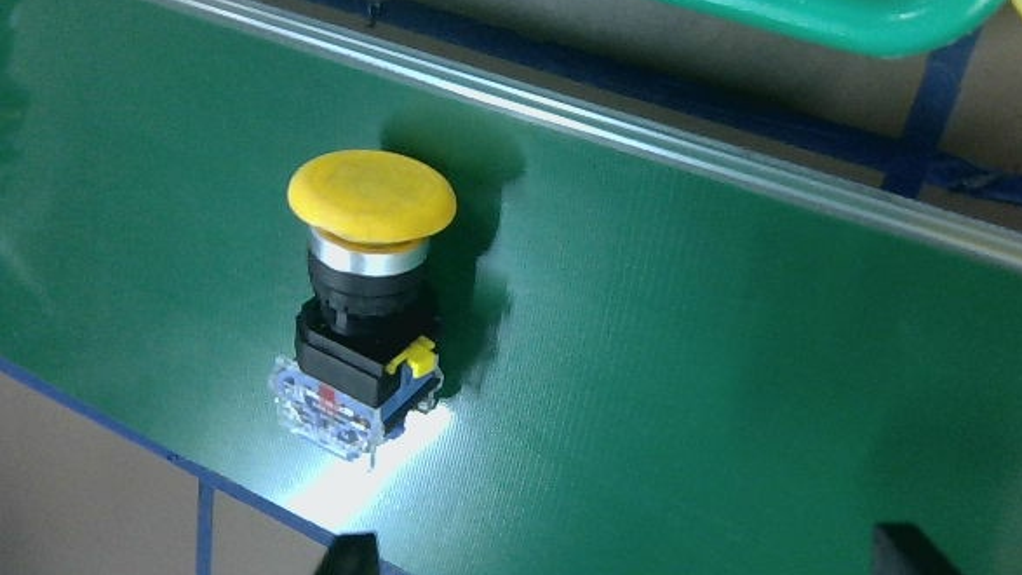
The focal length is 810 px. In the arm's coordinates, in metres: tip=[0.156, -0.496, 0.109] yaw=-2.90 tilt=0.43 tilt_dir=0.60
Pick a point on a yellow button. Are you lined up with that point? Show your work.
Yellow button: pixel (369, 197)
Spot straight below the gripper: (684, 437)
Error right in the image ≈ -0.071 m
Error up in the image ≈ 0.062 m
Image right, in the arm's axes = (cos(yaw), sin(yaw)) = (cos(-2.90), sin(-2.90)) = (-0.971, -0.239)
Image up, in the arm's axes = (-sin(yaw), cos(yaw)) = (0.239, -0.971)
Move = error right * image right + error up * image up = -0.071 * (-0.971, -0.239) + 0.062 * (0.239, -0.971) = (0.084, -0.043) m
Target = tip + move = (0.156, -0.496) + (0.084, -0.043) = (0.240, -0.539) m
Distance to move = sqrt(0.084^2 + (-0.043)^2) = 0.094 m
Lined up (within 0.02 m)? 0.094 >= 0.02, so no
